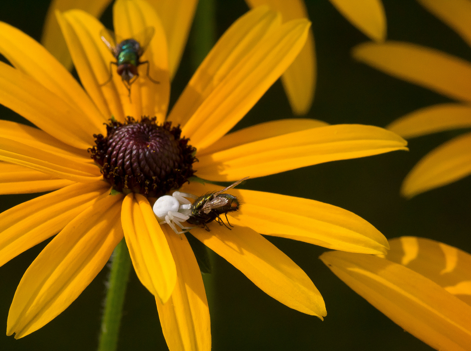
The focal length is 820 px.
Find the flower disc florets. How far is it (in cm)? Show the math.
Location: (143, 156)
Edges: (89, 149), (191, 165)
Size in pixels = √((191 − 89)² + (165 − 149)²) = 103 px
Actual size ≈ 1.5 cm
Depth = focal length × actual size / size in pixels = 820 × 1.5 / 103 = 11.9 cm
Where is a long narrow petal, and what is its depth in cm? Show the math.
Location: (298, 150)
Edges: (195, 167), (398, 136)
Size in pixels = √((398 − 195)² + (167 − 136)²) = 205 px
Actual size ≈ 3.0 cm
Depth = focal length × actual size / size in pixels = 820 × 3.0 / 205 = 12.0 cm
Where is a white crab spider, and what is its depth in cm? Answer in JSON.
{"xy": [174, 210], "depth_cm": 11.1}
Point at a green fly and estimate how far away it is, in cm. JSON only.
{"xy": [128, 55], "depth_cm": 12.4}
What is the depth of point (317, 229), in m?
0.11
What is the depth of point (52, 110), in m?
0.12
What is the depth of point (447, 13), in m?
0.17
